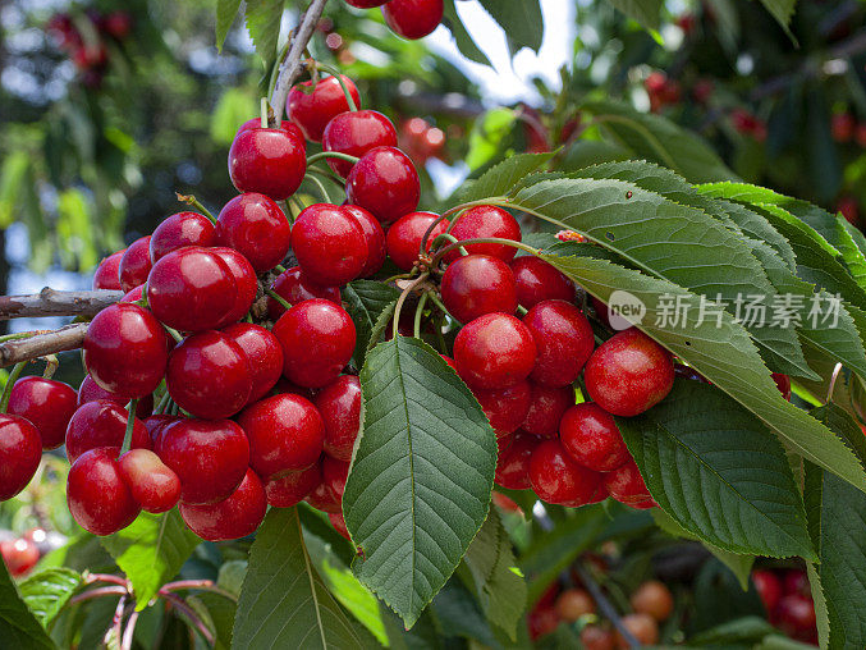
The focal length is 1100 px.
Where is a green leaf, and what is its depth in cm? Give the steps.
Location: (416, 475)
Edges: (408, 626), (421, 342)
Size in the image = √((421 − 408)² + (626 − 342)²) = 284 px
Physical size ≈ 7.7 cm
Distance from the camera = focal length × physical size ÷ size in the image = 1100 × 7.7 ÷ 284 = 29.8 cm
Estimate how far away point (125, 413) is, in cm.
31.5
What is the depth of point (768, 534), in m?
0.311
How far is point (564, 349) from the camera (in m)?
0.318
